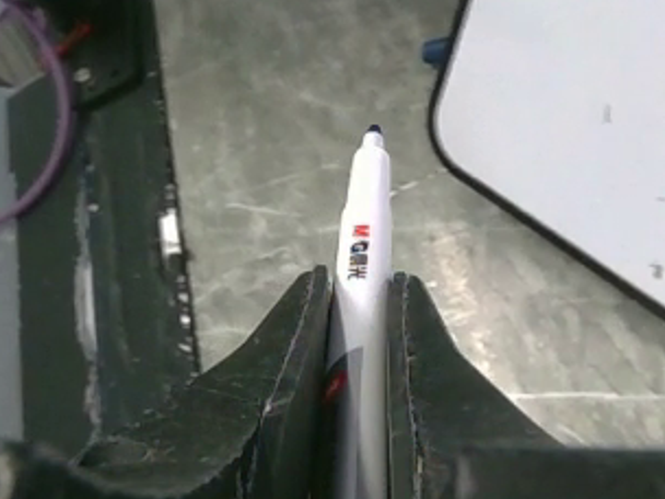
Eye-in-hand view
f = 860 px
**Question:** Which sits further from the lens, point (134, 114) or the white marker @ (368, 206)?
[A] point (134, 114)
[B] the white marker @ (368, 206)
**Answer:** A

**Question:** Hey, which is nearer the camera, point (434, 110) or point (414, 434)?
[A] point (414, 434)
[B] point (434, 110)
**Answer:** A

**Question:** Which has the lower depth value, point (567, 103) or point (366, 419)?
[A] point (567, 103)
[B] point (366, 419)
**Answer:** B

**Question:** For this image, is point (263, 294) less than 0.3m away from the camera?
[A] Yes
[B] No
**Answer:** B

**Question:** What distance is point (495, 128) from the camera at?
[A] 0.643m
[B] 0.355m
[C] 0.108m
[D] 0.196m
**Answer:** B

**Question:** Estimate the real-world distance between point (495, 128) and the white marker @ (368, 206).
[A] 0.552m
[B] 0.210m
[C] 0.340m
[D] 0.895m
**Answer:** B

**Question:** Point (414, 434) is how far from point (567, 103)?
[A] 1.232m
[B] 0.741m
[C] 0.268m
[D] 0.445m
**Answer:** C

